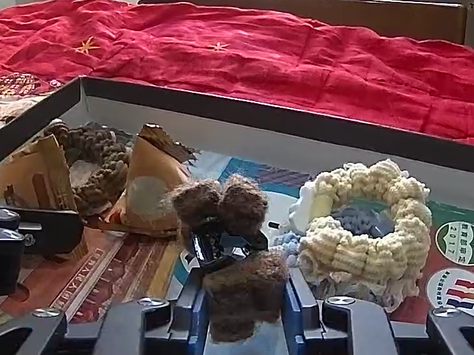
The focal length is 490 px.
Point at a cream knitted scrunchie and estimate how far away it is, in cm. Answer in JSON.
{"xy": [364, 238], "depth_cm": 17.6}
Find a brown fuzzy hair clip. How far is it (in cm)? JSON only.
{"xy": [234, 254], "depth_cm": 13.6}
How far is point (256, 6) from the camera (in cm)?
65.8
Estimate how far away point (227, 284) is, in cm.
12.7
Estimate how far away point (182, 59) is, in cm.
41.5
